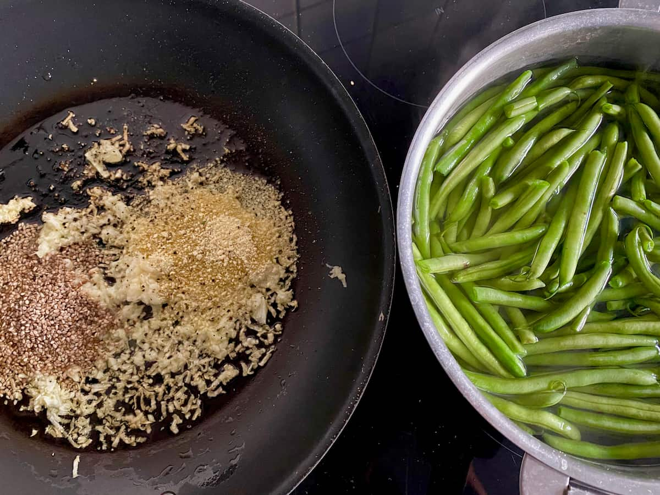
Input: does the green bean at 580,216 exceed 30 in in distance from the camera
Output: no
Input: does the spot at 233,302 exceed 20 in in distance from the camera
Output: no
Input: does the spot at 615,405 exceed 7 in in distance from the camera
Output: yes
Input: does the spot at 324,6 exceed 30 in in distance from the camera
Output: no
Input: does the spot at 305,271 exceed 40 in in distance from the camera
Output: no
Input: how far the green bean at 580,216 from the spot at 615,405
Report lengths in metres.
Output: approximately 0.105 m
